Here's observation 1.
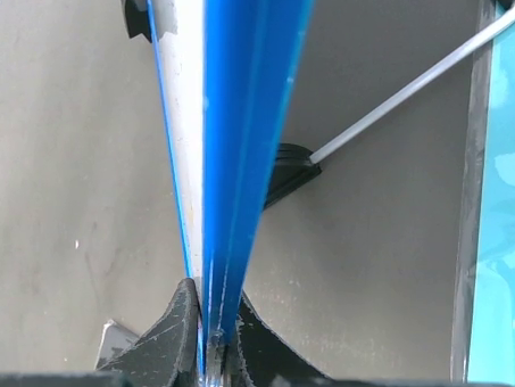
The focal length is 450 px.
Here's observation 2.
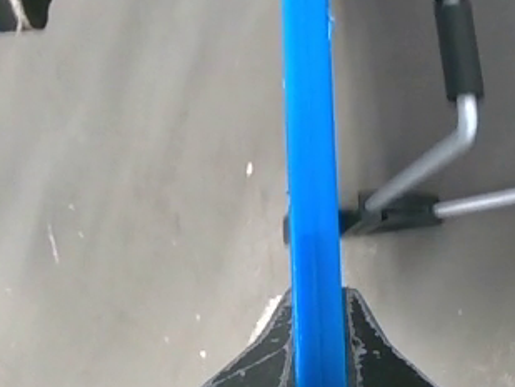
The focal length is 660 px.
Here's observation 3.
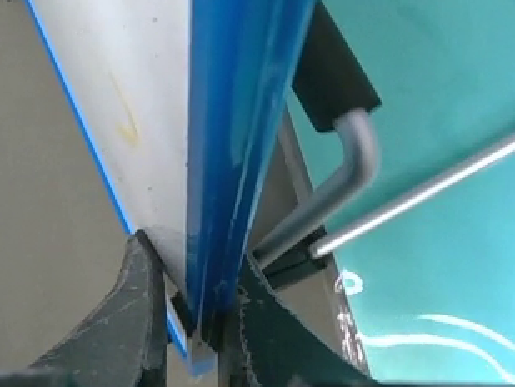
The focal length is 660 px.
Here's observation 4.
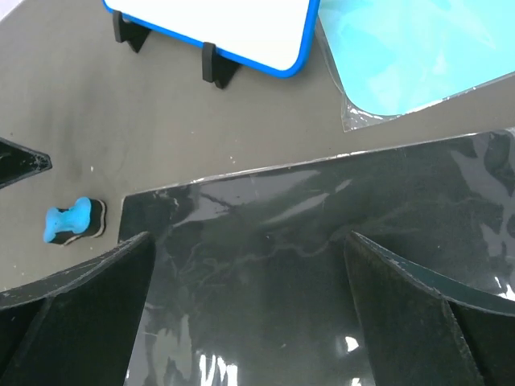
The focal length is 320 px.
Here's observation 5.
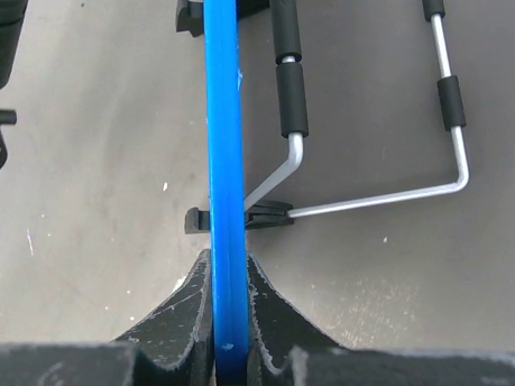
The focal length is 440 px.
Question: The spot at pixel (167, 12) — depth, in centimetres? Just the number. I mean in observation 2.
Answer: 40.5

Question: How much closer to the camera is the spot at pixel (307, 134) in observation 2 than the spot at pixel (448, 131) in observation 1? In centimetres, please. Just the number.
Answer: 10.4

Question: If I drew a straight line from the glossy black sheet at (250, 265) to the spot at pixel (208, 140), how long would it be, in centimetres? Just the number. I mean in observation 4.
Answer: 11.8

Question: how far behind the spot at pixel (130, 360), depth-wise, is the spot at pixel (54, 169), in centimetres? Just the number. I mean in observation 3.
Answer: 16.8

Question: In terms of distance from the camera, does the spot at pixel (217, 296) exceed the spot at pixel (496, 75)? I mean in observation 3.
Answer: No

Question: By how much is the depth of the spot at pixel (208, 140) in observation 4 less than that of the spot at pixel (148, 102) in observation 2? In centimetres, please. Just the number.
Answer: 13.2

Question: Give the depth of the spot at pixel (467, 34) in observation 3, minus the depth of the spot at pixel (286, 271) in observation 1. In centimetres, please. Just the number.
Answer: -4.5

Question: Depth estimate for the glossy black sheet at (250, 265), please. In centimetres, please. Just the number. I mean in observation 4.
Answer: 23.0

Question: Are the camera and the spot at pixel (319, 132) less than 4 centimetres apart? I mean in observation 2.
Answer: No

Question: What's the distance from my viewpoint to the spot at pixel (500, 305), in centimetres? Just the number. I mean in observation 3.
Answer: 18.8

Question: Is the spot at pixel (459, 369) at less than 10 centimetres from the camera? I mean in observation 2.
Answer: No

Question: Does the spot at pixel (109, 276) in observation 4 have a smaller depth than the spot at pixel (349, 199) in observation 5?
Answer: Yes

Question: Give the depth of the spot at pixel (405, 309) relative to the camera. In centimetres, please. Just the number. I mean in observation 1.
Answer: 19.0

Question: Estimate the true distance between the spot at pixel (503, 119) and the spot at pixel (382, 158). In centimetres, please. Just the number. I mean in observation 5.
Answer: 6.3

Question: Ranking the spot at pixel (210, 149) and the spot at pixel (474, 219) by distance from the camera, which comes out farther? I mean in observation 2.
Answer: spot at pixel (210, 149)

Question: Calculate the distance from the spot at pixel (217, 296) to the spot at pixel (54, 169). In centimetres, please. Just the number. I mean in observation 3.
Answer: 16.2

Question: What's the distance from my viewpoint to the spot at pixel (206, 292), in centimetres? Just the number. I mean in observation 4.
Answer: 24.1

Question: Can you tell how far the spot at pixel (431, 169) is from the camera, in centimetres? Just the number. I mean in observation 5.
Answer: 23.9

